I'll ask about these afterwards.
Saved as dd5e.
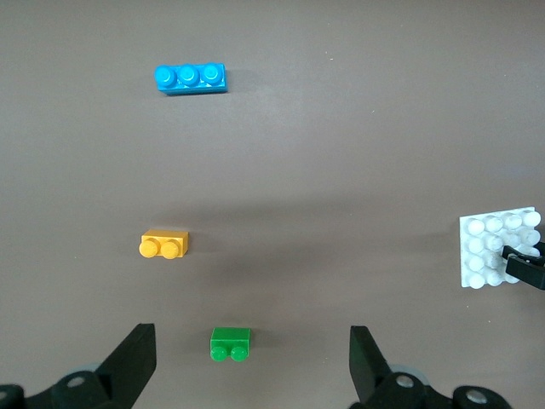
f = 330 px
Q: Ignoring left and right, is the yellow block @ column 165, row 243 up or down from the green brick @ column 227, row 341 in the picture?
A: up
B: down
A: A
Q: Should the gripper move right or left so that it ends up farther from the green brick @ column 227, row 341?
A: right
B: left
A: A
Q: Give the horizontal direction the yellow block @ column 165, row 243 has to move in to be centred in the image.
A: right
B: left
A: A
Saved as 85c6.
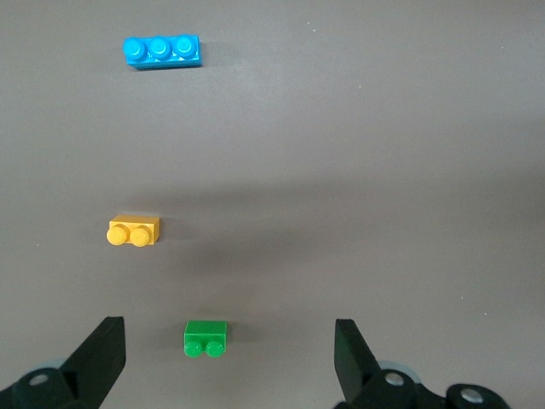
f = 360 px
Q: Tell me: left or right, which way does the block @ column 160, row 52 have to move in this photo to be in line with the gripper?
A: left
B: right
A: B
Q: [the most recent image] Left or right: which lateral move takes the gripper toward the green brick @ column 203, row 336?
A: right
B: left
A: B
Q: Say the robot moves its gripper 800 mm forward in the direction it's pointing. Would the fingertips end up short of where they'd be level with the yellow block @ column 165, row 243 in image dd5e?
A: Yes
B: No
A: B
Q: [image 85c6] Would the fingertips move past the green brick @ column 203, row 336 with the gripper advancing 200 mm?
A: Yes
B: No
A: B
